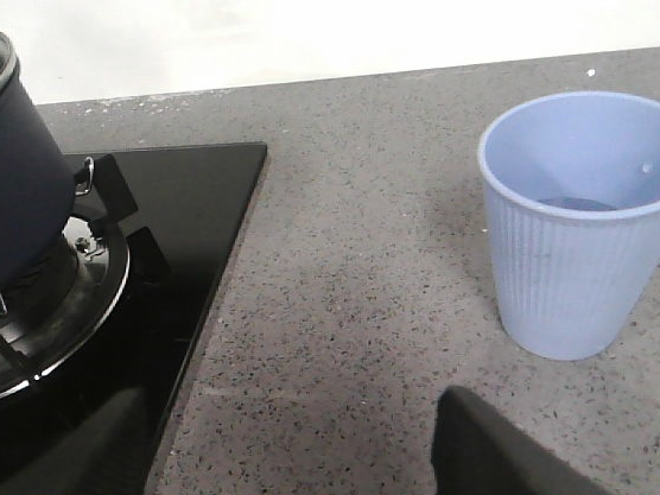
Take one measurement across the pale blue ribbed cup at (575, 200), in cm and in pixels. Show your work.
True span ≈ 12.3 cm
Opposite edges: (575, 93), (575, 359)
Span in pixels = 359 − 93 = 266 px
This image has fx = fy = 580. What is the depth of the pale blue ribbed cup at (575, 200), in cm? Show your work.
Depth = focal length × true span ÷ span in pixels = 580 × 12.3 ÷ 266 = 26.8 cm
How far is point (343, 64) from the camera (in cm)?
51.6
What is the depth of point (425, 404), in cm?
28.9
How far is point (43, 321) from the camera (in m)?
0.355
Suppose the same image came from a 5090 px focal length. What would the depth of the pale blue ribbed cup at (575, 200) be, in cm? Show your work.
Depth = focal length × true span ÷ span in pixels = 5090 × 12.3 ÷ 266 = 235.4 cm
